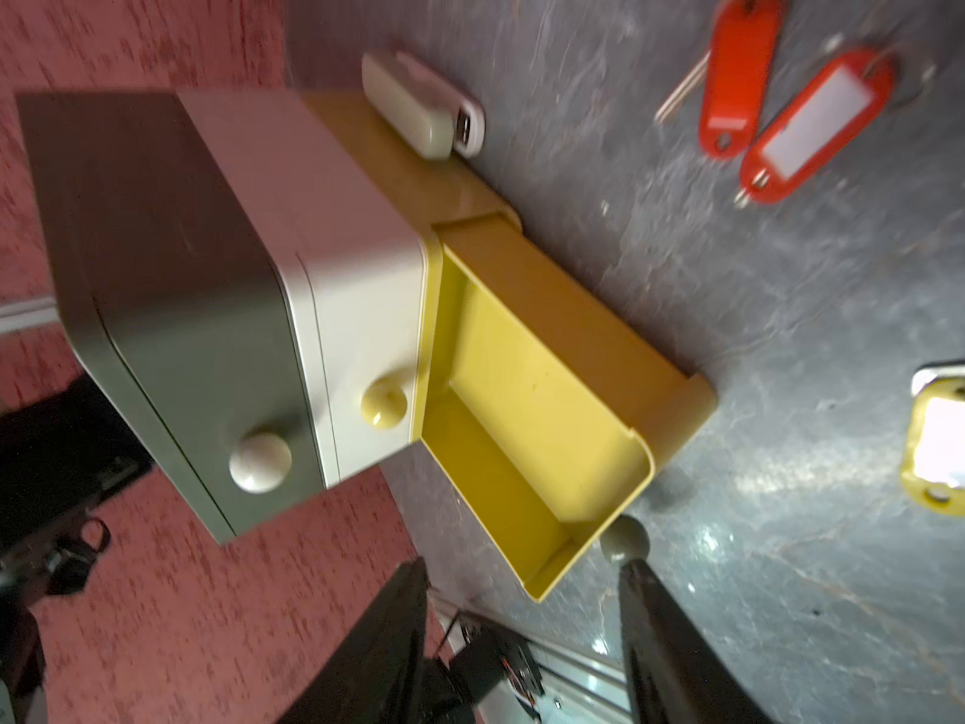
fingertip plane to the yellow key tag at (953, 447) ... 5 cm
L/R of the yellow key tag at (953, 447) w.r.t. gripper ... right
